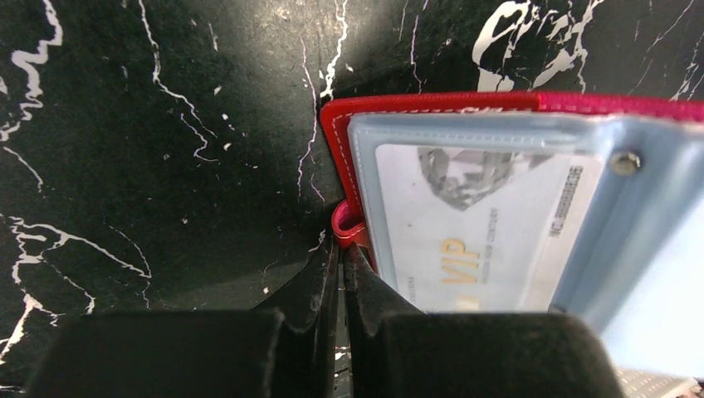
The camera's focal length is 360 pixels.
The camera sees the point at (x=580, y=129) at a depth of 8 centimetres.
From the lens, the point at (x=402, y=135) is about 10 centimetres away.
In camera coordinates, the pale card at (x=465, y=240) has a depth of 12 centimetres.
